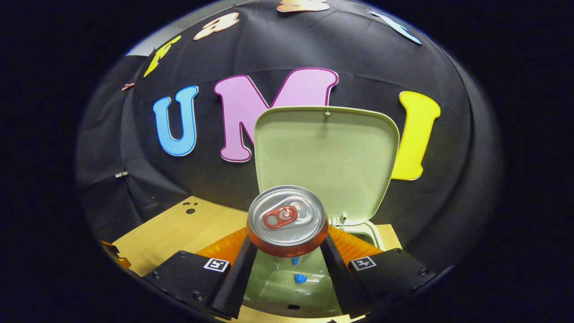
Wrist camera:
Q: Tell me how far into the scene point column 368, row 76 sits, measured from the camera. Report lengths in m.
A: ~0.239m
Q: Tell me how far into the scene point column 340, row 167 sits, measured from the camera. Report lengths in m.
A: ~0.174m
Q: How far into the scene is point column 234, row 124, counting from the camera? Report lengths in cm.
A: ~38.2cm
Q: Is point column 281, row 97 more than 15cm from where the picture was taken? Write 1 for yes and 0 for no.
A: 1
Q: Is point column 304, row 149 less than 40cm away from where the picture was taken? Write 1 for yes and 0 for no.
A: 1
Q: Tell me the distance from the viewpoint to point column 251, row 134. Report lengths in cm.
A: ~38.4cm
